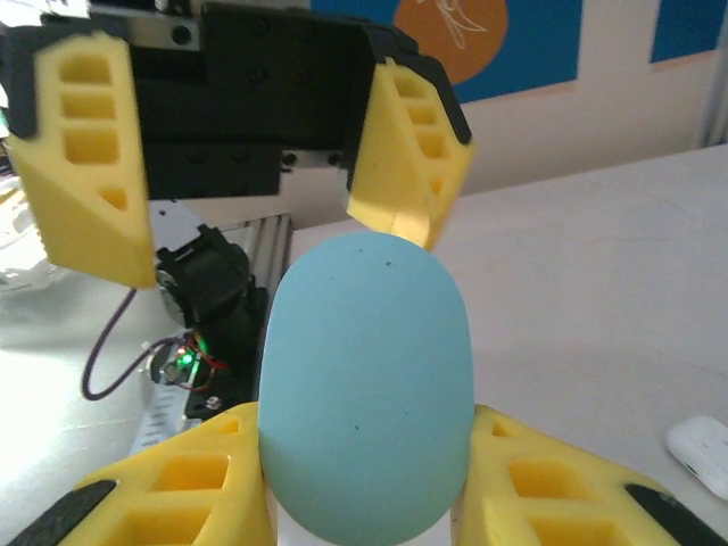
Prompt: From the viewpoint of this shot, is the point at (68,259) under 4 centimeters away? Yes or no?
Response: No

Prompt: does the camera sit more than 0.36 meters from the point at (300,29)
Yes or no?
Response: No

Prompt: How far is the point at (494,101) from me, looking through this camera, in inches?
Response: 27 inches.

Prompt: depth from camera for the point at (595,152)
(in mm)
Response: About 752 millimeters.

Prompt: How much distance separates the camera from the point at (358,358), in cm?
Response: About 8 centimeters.

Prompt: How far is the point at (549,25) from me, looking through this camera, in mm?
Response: About 633 millimeters.

